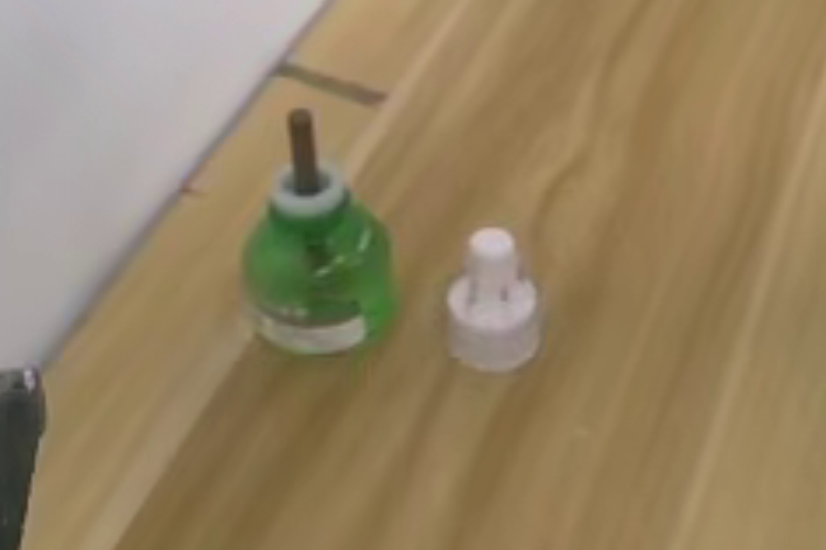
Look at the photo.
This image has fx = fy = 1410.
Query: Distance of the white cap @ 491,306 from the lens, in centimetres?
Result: 41.1
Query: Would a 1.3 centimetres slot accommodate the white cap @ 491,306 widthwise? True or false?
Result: False.
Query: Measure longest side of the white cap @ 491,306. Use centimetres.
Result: 4.4
